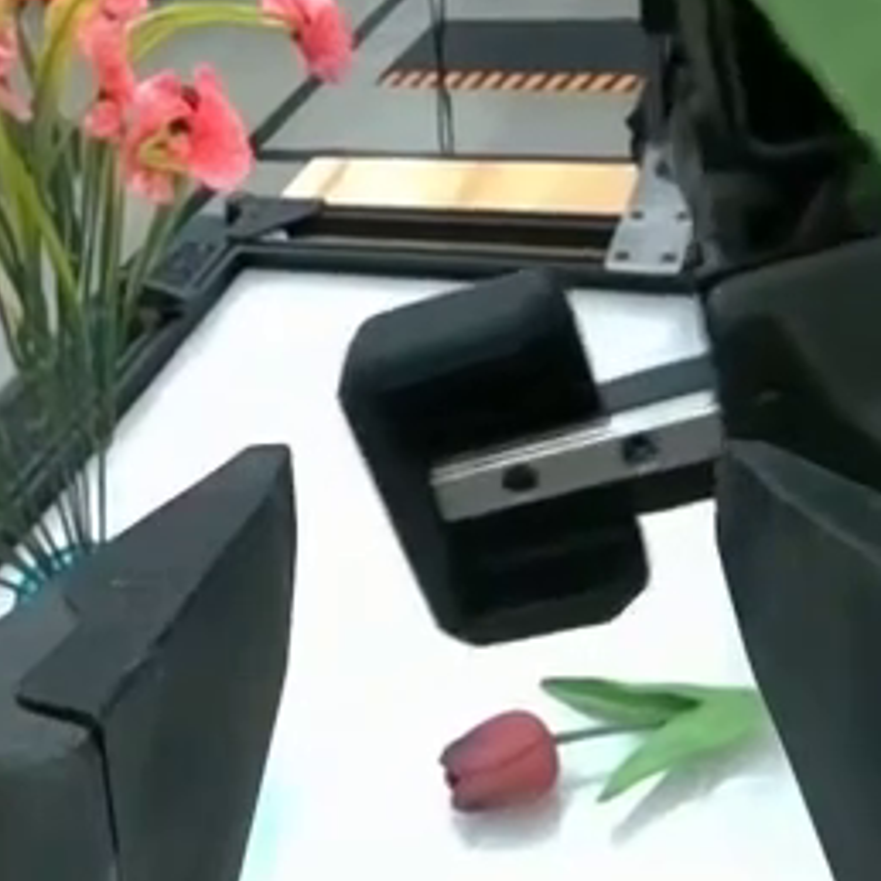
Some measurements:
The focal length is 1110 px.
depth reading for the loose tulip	445mm
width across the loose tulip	47mm
